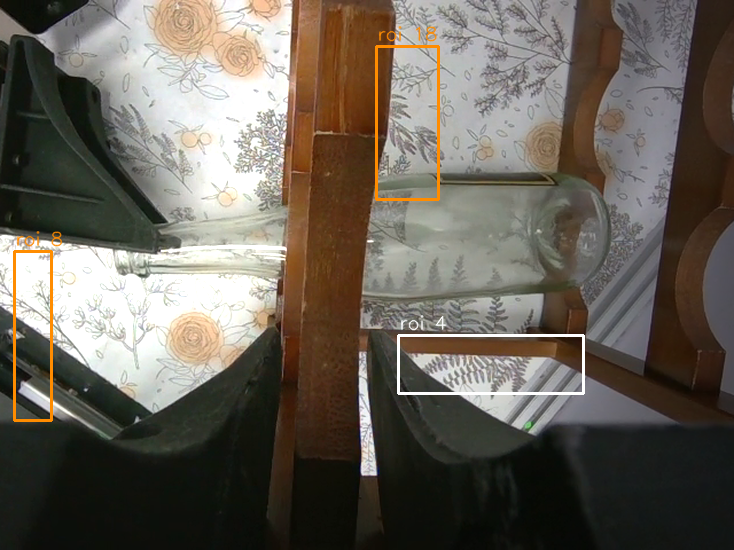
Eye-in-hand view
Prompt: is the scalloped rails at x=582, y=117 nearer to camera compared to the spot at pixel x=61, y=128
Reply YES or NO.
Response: NO

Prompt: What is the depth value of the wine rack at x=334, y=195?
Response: 11.7 centimetres

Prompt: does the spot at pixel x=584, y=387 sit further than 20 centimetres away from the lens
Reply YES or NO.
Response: YES

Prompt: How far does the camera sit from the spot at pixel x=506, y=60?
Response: 37.9 centimetres

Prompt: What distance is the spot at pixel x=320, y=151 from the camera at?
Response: 10.7 centimetres

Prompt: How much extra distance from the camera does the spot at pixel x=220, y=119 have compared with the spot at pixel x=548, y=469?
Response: 31.0 centimetres

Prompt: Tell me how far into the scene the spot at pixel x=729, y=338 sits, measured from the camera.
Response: 44.4 centimetres

